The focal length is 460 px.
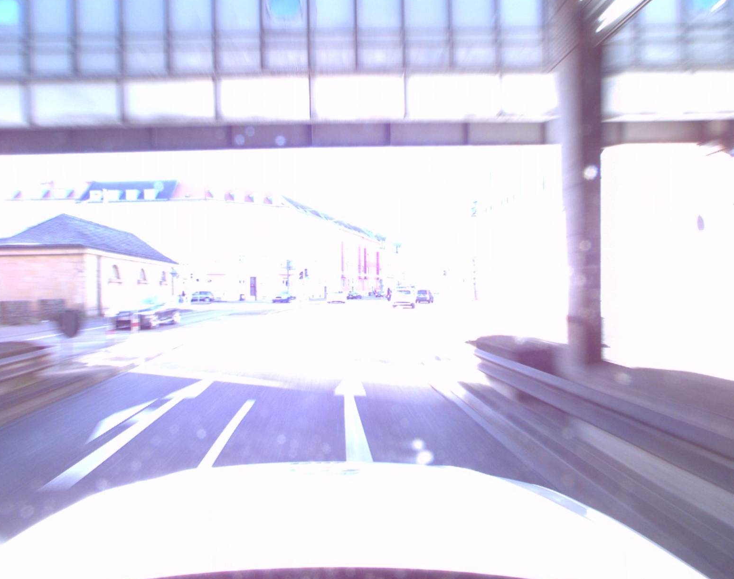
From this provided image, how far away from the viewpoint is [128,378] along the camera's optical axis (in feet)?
25.9

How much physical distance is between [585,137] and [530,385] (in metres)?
2.68

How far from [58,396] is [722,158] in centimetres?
1806

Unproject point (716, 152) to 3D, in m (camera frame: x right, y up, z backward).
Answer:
(10.31, 4.03, -15.04)

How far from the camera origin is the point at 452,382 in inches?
282

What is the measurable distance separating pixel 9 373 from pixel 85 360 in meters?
3.73

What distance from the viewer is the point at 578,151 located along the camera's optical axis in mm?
5107

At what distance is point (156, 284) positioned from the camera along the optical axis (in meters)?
32.2

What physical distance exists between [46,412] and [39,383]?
45.3 inches

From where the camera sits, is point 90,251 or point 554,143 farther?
point 90,251

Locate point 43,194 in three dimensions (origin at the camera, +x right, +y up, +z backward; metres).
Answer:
(-49.02, 14.20, -64.45)

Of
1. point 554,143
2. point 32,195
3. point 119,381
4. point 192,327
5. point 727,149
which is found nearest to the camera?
point 554,143

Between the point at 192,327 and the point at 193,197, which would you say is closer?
the point at 192,327

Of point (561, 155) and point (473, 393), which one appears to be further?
point (473, 393)

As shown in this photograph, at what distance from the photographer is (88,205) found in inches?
2501

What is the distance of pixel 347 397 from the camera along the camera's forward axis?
6.45 meters

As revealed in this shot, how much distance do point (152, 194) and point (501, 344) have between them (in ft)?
229

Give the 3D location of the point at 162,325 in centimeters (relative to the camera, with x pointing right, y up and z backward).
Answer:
(-867, -149, -1854)

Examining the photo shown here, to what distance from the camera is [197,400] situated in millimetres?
6137

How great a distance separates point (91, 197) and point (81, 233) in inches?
1934

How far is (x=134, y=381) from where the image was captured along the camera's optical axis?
7520 millimetres

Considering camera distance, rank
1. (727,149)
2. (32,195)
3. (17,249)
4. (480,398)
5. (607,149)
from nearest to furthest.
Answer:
(607,149)
(480,398)
(727,149)
(17,249)
(32,195)

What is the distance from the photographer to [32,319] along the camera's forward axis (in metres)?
18.1
